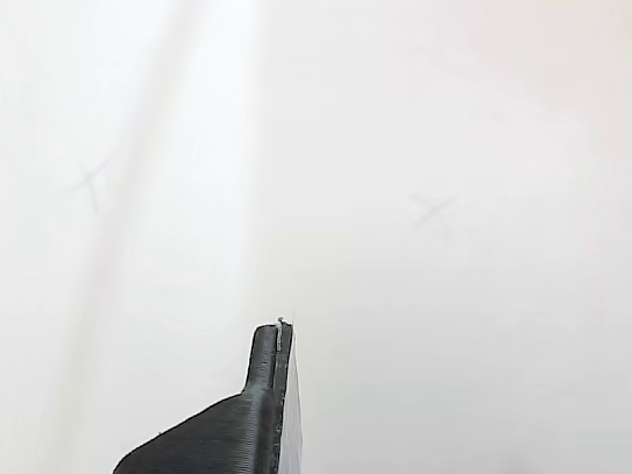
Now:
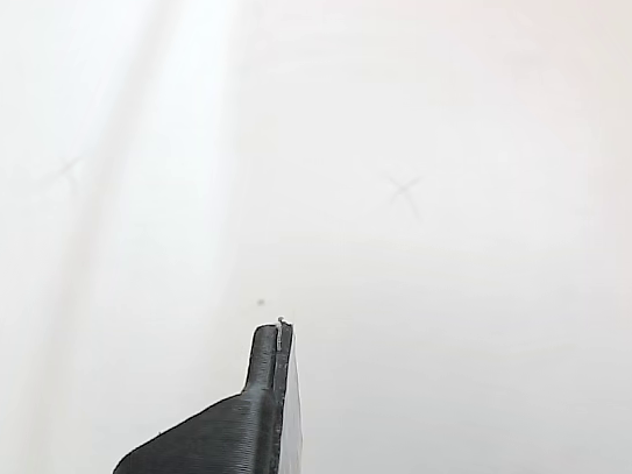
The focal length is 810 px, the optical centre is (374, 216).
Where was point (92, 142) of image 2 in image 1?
[110, 148]
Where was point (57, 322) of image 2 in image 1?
[75, 339]
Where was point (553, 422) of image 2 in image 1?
[580, 451]
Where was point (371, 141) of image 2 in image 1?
[404, 154]
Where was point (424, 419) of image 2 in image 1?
[451, 448]
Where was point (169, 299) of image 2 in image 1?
[191, 319]
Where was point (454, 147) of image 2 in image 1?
[490, 162]
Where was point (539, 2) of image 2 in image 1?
[580, 7]
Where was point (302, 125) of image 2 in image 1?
[331, 135]
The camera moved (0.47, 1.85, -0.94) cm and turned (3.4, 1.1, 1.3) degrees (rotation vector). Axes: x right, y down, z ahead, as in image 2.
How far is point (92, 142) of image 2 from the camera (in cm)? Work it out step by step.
Match in image 1: (110, 148)
Lens distortion: too large to triangulate
Depth by eye ≈ 24.0 cm
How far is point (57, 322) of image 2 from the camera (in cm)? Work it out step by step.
Match in image 1: (75, 339)
Lens distortion: too large to triangulate
Depth by eye ≈ 21.7 cm
